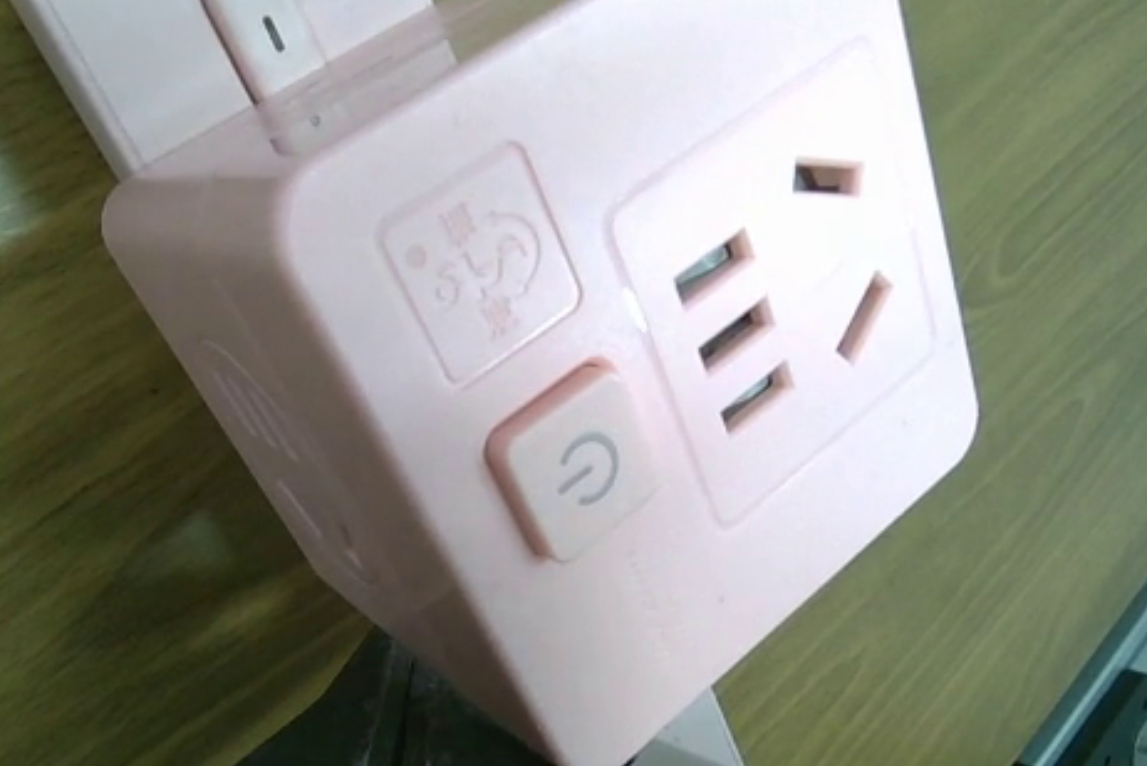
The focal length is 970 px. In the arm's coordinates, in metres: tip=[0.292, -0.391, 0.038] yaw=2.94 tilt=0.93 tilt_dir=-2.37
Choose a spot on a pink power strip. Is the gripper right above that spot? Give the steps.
Pink power strip: at (561, 306)
Going straight down, the gripper lands at: (333, 604)
Gap right in the image: about -0.028 m (as if seen from straight overhead; perspective puts the point's pixel right of the landing spot)
Gap up in the image: about 0.045 m
Image right, in the arm's axes = (cos(yaw), sin(yaw)) = (cos(2.94), sin(2.94)) = (-0.980, 0.200)
Image up, in the arm's axes = (-sin(yaw), cos(yaw)) = (-0.200, -0.980)
Move = gap right * image right + gap up * image up = -0.028 * (-0.980, 0.200) + 0.045 * (-0.200, -0.980) = (0.018, -0.050) m
New position = tip + move = (0.292, -0.391) + (0.018, -0.050) = (0.310, -0.441) m
Length of the move = sqrt(0.018^2 + (-0.050)^2) = 0.053 m
Lined up (within 0.02 m)? 0.053 >= 0.02, so no
